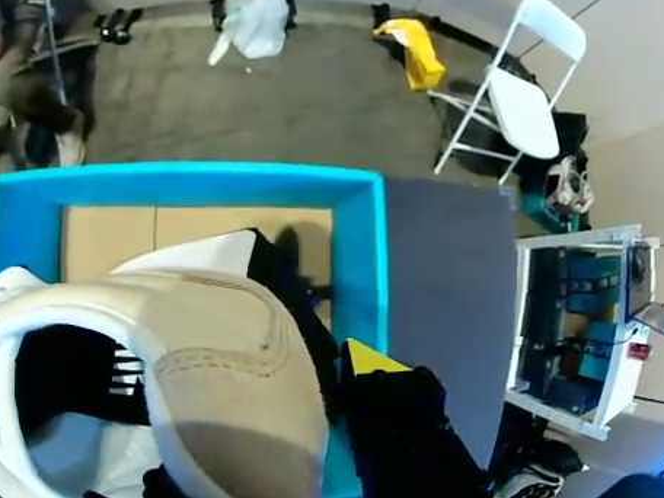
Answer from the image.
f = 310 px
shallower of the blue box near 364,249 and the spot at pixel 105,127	The blue box near 364,249.
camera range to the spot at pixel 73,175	0.17 metres.
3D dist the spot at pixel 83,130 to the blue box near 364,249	1.36 metres.
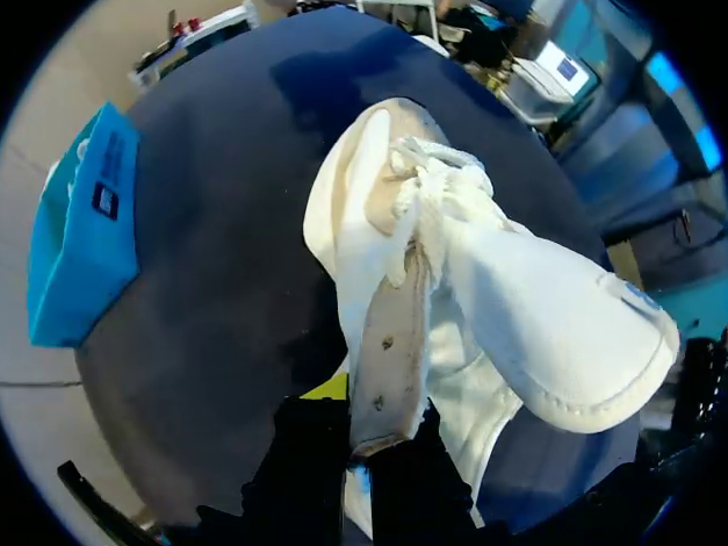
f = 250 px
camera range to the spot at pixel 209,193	0.26 metres.
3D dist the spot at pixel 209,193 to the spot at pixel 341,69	0.30 metres.
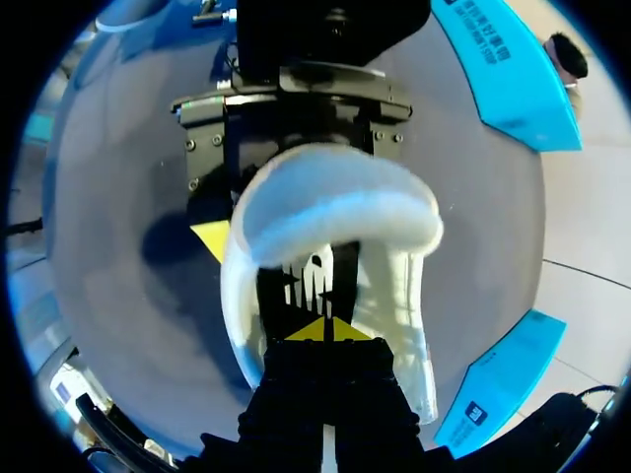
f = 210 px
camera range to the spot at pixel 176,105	0.06 metres.
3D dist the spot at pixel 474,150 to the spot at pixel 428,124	0.08 metres.
